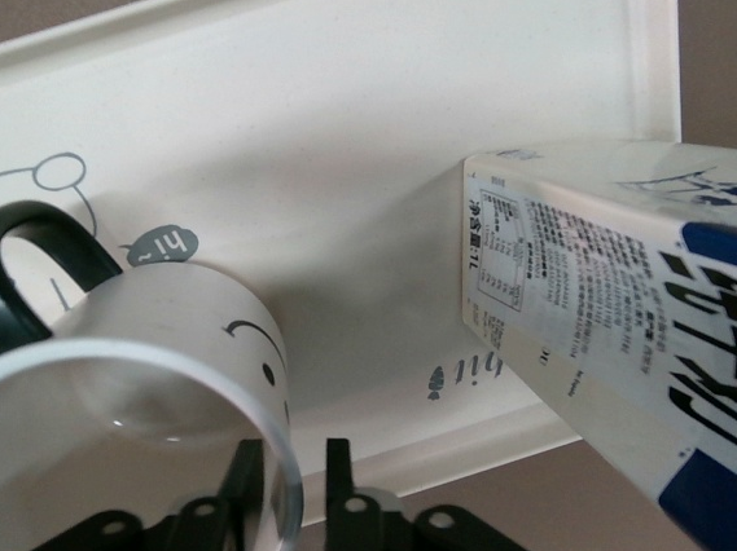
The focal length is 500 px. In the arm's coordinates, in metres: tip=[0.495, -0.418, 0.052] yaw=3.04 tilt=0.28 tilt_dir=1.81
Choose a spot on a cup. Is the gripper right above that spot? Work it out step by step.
Cup: pixel (104, 405)
Where the gripper would land: (295, 469)
Gap right in the picture ≈ -0.075 m
Gap up in the picture ≈ -0.001 m
Picture right, in the arm's axes = (cos(yaw), sin(yaw)) = (cos(3.04), sin(3.04)) = (-0.995, 0.101)
Picture up, in the arm's axes = (-sin(yaw), cos(yaw)) = (-0.101, -0.995)
Move = gap right × picture right + gap up × picture up = -0.075 × (-0.995, 0.101) + (-0.001) × (-0.101, -0.995) = (0.075, -0.007) m
New position = tip + move = (0.495, -0.418) + (0.075, -0.007) = (0.570, -0.425) m
Distance to move = √(0.075² + (-0.007)²) = 0.075 m
Lined up (within 0.02 m)? 0.075 ≥ 0.02, so no
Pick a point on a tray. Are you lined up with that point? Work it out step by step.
Tray: pixel (336, 159)
Where the gripper would land: (295, 469)
Gap right in the picture ≈ 0.022 m
Gap up in the picture ≈ 0.092 m
Picture right, in the arm's axes = (cos(yaw), sin(yaw)) = (cos(3.04), sin(3.04)) = (-0.995, 0.101)
Picture up, in the arm's axes = (-sin(yaw), cos(yaw)) = (-0.101, -0.995)
Move = gap right × picture right + gap up × picture up = 0.022 × (-0.995, 0.101) + 0.092 × (-0.101, -0.995) = (-0.031, -0.089) m
New position = tip + move = (0.495, -0.418) + (-0.031, -0.089) = (0.464, -0.507) m
Distance to move = √((-0.031)² + (-0.089)²) = 0.094 m
Lined up (within 0.02 m)? 0.094 ≥ 0.02, so no
